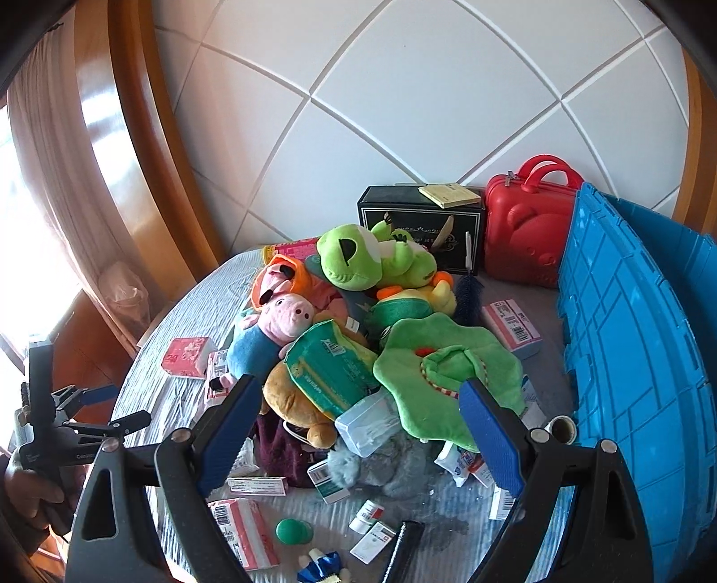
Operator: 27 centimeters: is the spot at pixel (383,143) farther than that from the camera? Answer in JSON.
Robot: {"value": true}
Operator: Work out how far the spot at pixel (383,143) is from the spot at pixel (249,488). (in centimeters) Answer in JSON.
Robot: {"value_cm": 68.5}
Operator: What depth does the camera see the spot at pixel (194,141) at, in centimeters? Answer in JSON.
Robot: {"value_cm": 60.9}
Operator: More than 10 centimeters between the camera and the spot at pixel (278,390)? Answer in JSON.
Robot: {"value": true}
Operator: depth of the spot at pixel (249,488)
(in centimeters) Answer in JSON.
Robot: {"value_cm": 32.1}
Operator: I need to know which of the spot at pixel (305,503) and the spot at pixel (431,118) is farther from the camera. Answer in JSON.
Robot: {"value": "spot at pixel (431,118)"}
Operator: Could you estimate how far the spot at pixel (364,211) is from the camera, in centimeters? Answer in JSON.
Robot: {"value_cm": 55.3}
